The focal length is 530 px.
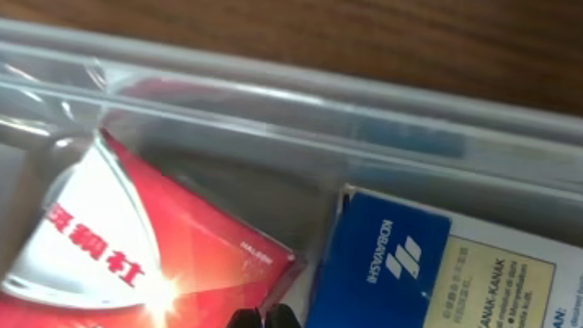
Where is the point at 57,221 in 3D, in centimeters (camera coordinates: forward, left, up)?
(14.3, 6.5, -1.6)

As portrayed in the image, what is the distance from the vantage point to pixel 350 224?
0.473 feet

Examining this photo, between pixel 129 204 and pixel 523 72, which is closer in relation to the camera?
pixel 129 204

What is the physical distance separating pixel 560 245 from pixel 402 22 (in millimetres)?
87

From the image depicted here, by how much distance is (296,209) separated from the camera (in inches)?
6.89

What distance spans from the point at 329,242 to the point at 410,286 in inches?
0.94

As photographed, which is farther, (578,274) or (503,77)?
(503,77)

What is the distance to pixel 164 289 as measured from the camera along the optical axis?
0.445ft

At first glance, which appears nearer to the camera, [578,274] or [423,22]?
[578,274]

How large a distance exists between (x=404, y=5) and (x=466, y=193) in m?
0.069

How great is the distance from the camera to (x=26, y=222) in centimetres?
18.4

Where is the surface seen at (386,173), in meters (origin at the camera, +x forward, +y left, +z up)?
(0.162, -0.028, -0.003)

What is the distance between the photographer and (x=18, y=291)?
14.0cm

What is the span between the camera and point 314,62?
0.599 feet

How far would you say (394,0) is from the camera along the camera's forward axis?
0.183m

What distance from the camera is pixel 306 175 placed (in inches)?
6.91

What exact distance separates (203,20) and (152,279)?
0.318 ft

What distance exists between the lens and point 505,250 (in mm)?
140

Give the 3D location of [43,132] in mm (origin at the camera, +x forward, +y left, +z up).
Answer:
(181, 87, 11)

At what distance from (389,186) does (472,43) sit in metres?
0.059

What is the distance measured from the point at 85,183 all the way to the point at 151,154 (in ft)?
0.129
